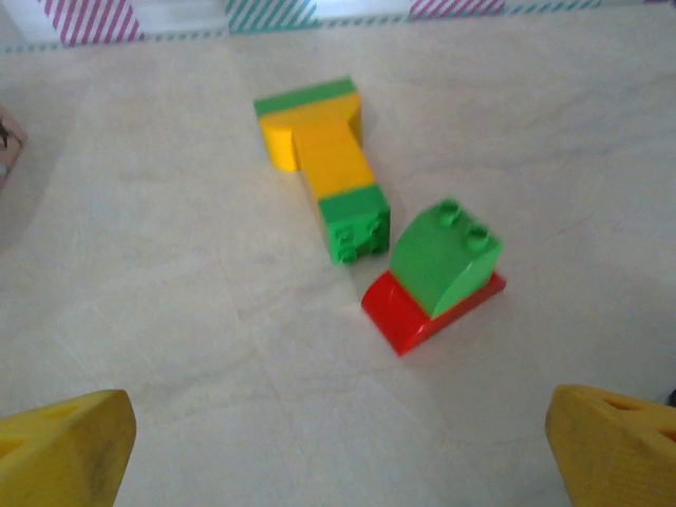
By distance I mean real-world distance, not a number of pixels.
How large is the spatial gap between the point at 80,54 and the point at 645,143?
466 mm

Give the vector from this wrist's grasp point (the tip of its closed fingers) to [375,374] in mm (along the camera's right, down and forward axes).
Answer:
(17, 17, 89)

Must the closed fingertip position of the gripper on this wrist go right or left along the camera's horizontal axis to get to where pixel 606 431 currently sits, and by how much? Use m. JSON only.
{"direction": "right", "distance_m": 0.048}

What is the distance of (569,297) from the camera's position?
0.195 m

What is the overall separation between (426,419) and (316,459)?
0.154 feet

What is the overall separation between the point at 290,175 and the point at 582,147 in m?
0.181

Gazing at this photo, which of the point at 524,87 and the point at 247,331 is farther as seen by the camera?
the point at 524,87

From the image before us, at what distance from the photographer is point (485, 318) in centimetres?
19.3

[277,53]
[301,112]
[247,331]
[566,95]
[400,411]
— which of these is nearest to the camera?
[400,411]

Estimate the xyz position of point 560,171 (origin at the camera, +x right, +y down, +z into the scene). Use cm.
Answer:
(13.5, -4.9, 24.4)

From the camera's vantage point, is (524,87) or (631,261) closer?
(631,261)

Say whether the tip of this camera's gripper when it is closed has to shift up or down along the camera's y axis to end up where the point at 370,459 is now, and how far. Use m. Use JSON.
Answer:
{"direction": "down", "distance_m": 0.045}

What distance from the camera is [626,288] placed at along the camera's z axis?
195 millimetres

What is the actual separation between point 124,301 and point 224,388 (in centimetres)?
7.8

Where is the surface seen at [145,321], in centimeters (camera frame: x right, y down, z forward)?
(-9.5, 3.4, 20.8)

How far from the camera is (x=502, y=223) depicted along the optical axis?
0.737 feet

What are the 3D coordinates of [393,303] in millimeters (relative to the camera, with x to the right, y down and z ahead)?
(27, 21, 183)

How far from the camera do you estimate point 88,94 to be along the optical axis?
34.3 centimetres

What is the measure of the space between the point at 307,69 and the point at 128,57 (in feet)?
0.569

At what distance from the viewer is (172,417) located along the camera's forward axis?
179 mm

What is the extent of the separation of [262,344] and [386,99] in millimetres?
201

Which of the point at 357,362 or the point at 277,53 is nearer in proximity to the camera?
the point at 357,362

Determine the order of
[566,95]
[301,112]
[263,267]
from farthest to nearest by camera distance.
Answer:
1. [566,95]
2. [301,112]
3. [263,267]

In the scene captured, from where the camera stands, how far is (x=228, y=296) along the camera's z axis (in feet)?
0.698

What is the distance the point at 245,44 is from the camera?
1.210 ft

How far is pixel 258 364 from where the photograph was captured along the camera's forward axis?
0.189m

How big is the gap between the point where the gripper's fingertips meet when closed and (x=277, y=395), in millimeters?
95
